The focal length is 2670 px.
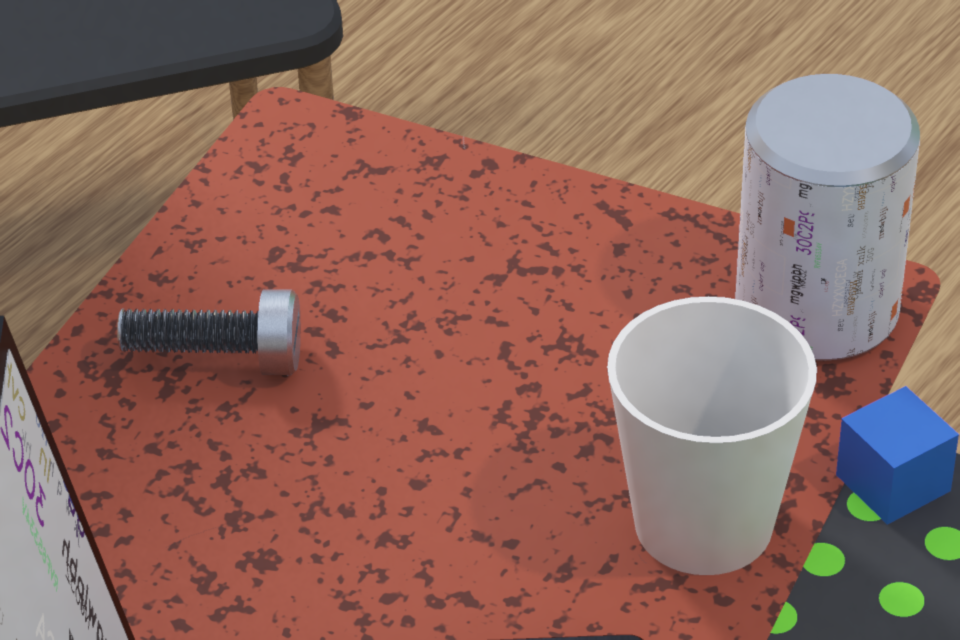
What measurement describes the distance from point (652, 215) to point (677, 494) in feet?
0.773

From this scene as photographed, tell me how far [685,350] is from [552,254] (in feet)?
0.528

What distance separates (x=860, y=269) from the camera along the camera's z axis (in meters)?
1.146

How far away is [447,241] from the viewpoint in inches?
49.23

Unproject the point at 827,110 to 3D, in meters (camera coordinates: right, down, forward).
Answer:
(0.149, -0.090, 1.141)

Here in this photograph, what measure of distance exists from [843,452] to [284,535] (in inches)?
9.36

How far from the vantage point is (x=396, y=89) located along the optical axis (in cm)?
283.6

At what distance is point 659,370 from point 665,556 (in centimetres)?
7.7

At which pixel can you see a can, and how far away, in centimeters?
(828,209), 112.0 centimeters

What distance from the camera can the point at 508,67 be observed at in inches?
112.58

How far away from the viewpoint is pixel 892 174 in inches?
43.97

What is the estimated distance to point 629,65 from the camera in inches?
112.49

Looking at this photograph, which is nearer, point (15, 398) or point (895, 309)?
point (15, 398)

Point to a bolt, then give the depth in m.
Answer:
(222, 331), 1.173 m

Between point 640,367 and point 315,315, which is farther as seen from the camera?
point 315,315

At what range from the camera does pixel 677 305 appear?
1.082 m

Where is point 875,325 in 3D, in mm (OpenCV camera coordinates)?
(175, 2, 1176)

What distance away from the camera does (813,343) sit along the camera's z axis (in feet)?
3.853
